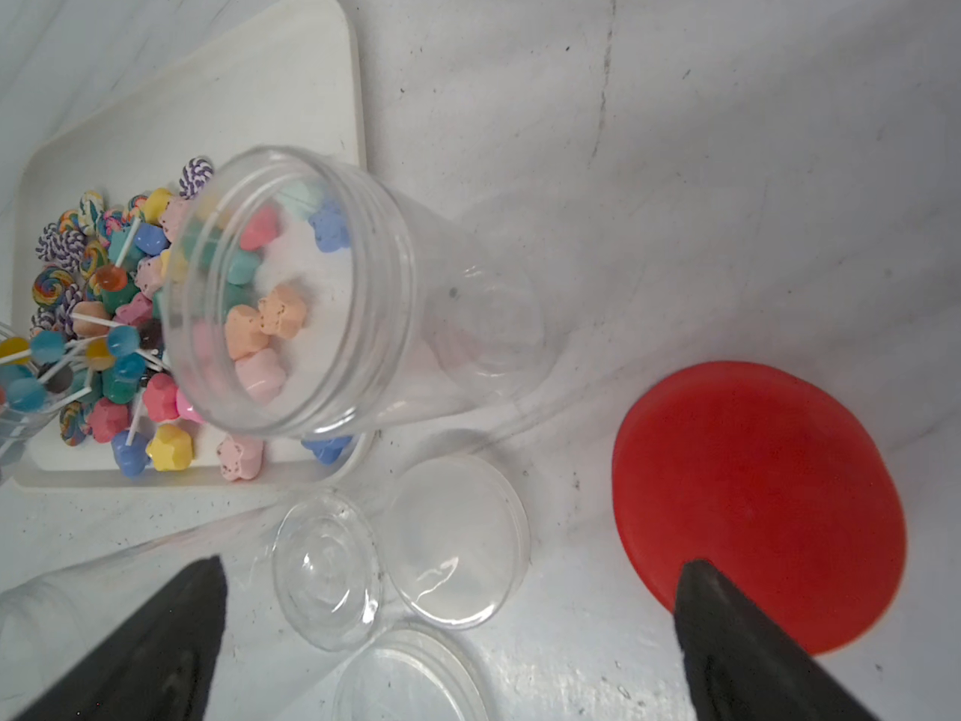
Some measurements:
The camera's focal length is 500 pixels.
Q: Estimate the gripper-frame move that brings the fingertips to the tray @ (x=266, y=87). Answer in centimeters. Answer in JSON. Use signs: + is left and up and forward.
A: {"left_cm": 9.9, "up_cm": 6.3, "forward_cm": 22.2}
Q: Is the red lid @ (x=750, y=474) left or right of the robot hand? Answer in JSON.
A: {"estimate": "right"}
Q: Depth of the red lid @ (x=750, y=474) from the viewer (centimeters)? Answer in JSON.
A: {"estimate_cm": 13.1}
